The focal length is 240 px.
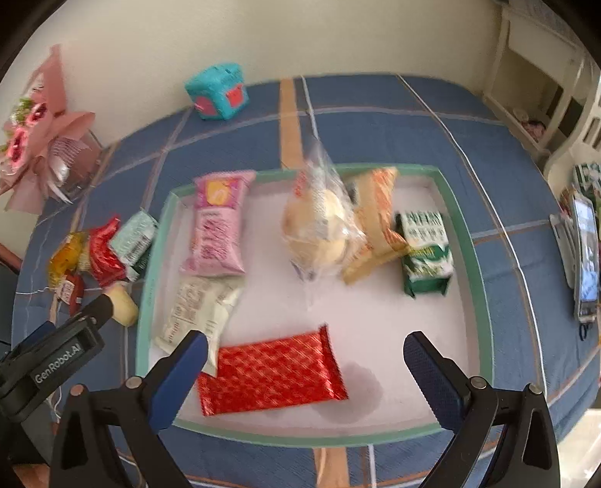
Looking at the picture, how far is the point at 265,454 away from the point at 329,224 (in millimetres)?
189

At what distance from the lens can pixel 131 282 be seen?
22.8 cm

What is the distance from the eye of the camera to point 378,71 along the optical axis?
38.5 centimetres

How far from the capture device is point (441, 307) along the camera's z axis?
0.173 m

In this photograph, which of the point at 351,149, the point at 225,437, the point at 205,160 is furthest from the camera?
the point at 205,160

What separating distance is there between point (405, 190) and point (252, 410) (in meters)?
0.254

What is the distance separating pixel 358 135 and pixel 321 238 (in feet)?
0.663

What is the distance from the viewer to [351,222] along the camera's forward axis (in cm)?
16.0

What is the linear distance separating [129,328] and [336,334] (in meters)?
0.222

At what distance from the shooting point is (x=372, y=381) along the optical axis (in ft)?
0.507

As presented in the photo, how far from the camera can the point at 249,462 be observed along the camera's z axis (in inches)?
5.10

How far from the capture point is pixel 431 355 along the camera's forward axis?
7.6 cm

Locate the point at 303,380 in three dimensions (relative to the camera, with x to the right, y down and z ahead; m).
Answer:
(0.002, 0.099, 0.152)

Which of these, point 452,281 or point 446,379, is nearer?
point 446,379

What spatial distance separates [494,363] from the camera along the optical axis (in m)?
0.140

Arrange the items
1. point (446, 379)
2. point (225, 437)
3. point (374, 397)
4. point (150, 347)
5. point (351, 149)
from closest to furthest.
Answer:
point (446, 379), point (225, 437), point (374, 397), point (150, 347), point (351, 149)

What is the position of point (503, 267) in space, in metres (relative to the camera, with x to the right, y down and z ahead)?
(0.212, 0.020, 0.180)

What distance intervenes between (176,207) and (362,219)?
0.664 feet

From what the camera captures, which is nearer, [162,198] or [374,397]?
[374,397]

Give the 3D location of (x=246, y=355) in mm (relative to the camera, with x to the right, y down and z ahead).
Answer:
(-43, 87, 167)

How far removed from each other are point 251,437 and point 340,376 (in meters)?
0.083

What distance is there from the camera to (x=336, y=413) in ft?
0.480

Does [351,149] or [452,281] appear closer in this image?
[452,281]
